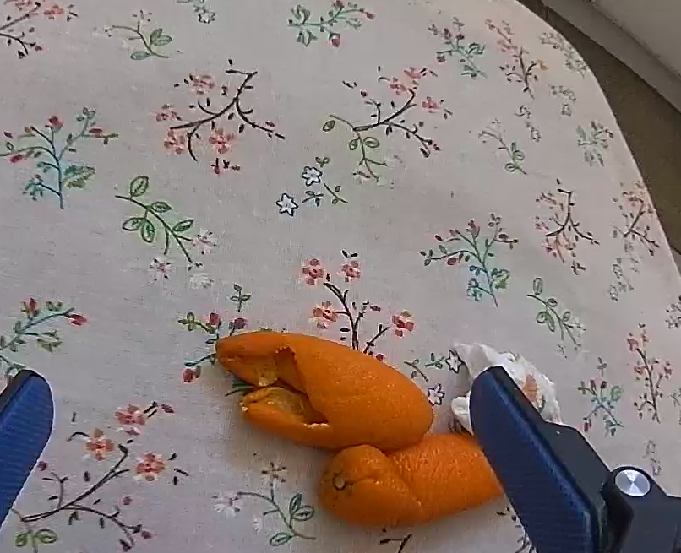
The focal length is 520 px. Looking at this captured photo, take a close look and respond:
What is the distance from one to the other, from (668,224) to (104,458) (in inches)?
35.93

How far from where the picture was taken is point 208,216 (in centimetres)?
20.8

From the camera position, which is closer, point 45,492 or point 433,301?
point 45,492

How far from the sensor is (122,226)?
0.193 m

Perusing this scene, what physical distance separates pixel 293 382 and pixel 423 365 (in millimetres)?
64

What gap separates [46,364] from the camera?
0.167 metres

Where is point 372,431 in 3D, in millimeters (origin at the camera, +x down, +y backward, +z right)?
(57, -186, 13)

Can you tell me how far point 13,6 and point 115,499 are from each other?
9.31 inches

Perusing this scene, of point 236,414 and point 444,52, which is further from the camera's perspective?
point 444,52

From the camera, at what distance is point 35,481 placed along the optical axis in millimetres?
153

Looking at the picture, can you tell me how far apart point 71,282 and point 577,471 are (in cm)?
17.7

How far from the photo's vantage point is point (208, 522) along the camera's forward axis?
17.2cm

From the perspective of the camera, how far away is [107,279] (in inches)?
7.30

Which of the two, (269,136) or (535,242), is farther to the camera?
(535,242)

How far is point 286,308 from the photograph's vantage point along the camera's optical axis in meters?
0.209

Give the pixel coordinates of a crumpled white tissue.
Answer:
(513, 364)

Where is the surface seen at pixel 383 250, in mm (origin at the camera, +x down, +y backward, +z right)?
(-12, -234, 19)

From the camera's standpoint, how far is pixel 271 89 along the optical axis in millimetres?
231
